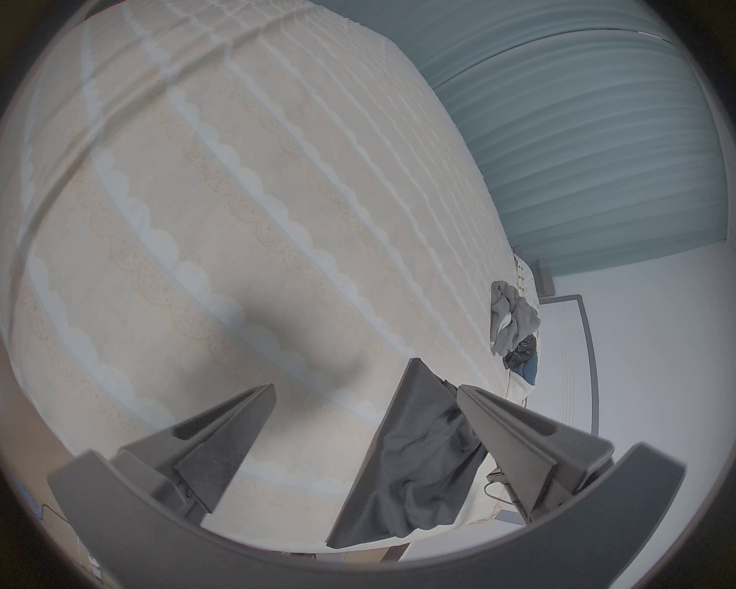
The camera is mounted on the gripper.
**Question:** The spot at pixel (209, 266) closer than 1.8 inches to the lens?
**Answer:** no

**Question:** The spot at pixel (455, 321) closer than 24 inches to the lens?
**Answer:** yes

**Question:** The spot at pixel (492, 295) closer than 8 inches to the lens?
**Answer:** no

